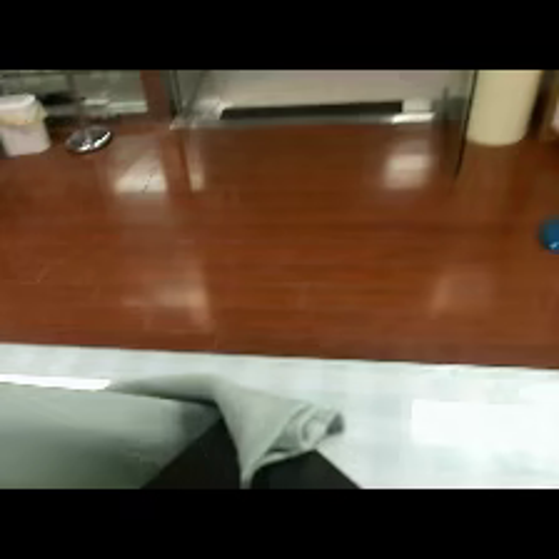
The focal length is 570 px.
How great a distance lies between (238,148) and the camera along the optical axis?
3.639ft

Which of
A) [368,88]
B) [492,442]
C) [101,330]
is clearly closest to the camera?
[492,442]

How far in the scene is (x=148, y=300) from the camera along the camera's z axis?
0.833 meters

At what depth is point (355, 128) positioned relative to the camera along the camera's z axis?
1112 mm

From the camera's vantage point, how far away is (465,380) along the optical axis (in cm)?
63.7

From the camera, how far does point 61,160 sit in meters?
1.154

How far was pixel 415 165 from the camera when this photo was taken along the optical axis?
1.001m

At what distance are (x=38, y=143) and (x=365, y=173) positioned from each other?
0.724 meters

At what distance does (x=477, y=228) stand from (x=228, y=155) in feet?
1.572

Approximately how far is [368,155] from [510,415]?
595 mm

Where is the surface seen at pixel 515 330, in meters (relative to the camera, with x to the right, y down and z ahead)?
(0.341, 0.025, 0.718)

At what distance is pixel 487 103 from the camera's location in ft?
3.302

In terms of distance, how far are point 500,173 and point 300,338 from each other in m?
0.488

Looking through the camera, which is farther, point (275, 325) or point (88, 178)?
point (88, 178)

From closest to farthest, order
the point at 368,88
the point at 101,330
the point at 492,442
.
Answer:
the point at 492,442 → the point at 101,330 → the point at 368,88

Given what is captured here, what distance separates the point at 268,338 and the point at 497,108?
2.037 ft

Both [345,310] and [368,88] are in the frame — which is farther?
[368,88]

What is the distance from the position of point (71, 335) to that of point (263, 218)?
0.362 metres

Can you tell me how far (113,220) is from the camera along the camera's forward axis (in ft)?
3.238

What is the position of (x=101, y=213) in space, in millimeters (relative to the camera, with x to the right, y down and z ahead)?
(-249, -171, 1006)

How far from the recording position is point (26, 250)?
953 millimetres

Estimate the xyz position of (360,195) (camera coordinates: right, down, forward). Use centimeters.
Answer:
(19.7, -19.2, 95.7)

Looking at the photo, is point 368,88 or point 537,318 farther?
point 368,88
